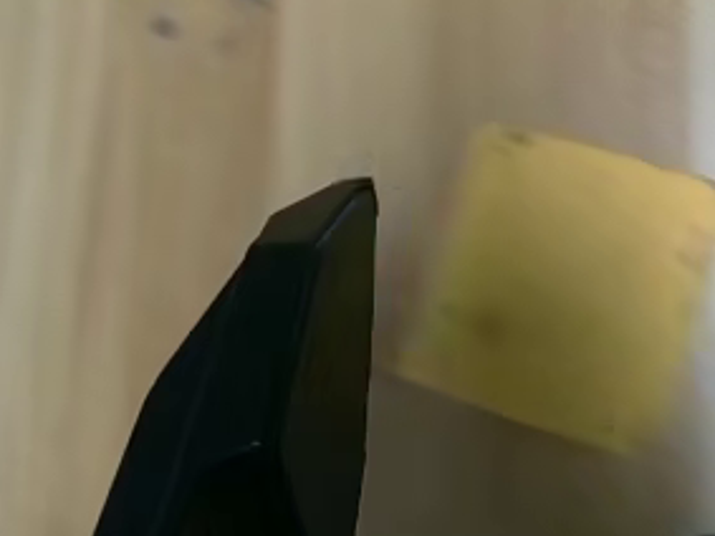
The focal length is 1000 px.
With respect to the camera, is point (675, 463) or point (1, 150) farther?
point (1, 150)

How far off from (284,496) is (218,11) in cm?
14.4

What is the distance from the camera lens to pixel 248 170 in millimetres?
200

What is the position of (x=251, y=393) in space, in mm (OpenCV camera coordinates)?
(-8, 10, 85)

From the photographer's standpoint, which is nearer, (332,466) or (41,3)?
(332,466)

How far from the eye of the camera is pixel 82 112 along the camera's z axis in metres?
0.21

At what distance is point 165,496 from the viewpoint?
3.04 inches

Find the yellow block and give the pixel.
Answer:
(572, 322)

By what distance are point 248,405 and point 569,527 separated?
0.352 ft

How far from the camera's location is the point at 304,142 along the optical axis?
0.20 m

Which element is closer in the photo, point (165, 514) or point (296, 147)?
point (165, 514)

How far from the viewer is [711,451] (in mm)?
169

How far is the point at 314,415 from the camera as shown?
0.301 feet

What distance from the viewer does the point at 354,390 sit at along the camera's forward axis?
0.357ft

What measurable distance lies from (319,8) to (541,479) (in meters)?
0.10

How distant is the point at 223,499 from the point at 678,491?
0.11 metres

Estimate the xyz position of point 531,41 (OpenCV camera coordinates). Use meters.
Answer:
(0.033, -0.044, 0.187)

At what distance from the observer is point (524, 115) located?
18.6 cm
